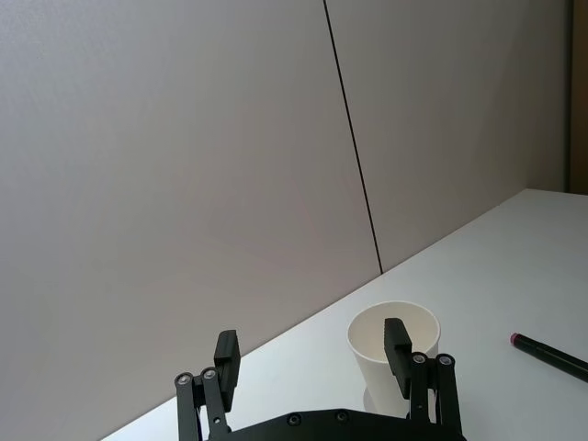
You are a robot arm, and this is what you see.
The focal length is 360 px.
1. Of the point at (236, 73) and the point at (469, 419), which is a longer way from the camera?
point at (236, 73)
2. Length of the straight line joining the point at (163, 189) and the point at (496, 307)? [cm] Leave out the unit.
45.7
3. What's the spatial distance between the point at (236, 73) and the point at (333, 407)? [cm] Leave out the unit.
40.8
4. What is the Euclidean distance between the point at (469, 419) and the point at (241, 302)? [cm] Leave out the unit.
30.2
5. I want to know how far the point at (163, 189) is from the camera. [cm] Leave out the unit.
43.1
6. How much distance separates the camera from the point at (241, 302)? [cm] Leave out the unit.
50.8
